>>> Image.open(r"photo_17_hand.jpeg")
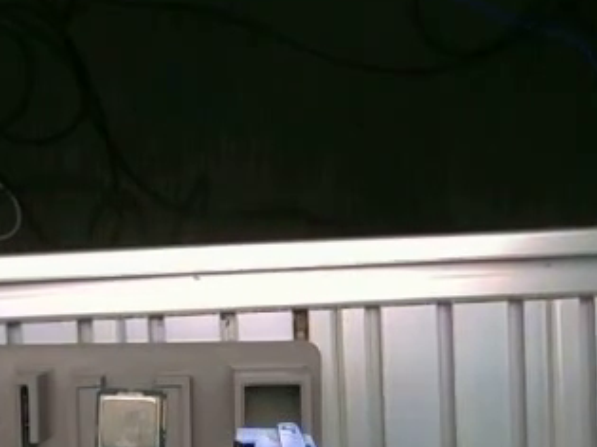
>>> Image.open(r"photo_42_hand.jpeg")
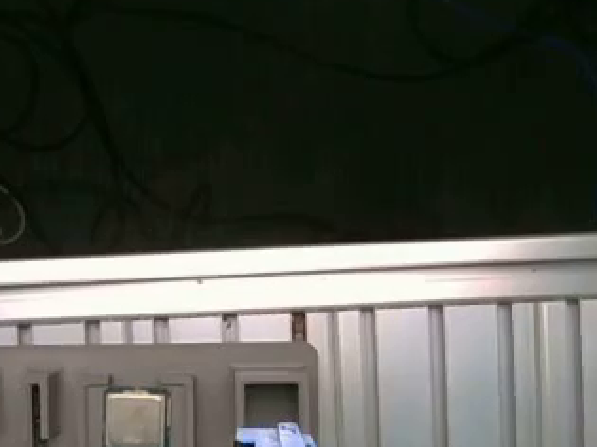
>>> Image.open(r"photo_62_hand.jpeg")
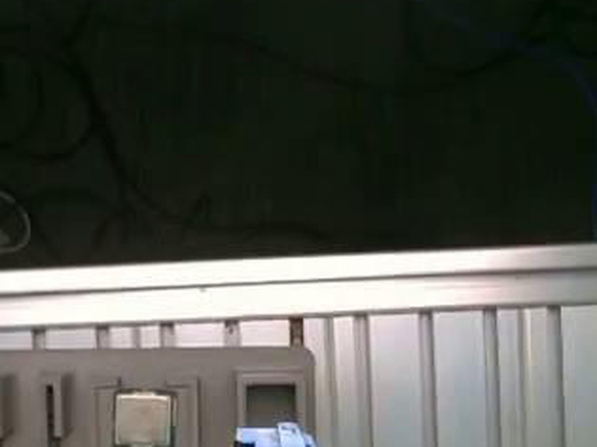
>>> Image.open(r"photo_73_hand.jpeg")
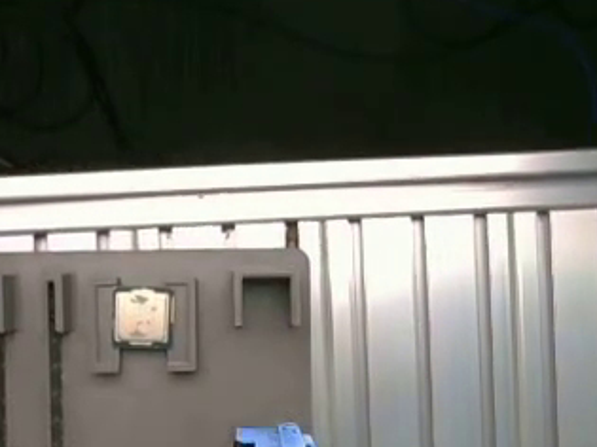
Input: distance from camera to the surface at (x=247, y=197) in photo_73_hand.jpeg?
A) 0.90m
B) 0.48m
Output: B) 0.48m
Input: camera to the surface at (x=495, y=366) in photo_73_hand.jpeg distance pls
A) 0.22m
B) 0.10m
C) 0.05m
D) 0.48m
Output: D) 0.48m
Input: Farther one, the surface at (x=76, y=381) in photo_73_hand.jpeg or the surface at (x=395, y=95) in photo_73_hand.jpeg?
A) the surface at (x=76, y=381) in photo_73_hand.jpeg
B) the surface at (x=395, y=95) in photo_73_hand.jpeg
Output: B) the surface at (x=395, y=95) in photo_73_hand.jpeg
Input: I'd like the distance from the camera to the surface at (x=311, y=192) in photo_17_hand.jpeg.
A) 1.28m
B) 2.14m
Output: A) 1.28m
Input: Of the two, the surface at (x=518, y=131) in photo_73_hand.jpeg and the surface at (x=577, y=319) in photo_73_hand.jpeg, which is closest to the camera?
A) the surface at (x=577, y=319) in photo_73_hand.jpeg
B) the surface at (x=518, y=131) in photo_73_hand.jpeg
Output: A) the surface at (x=577, y=319) in photo_73_hand.jpeg
